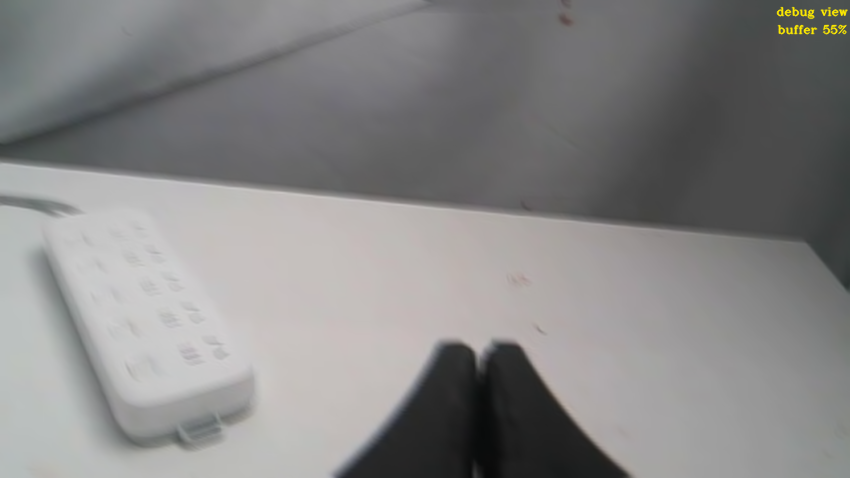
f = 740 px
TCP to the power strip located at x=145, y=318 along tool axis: 301 mm
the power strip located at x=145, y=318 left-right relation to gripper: left
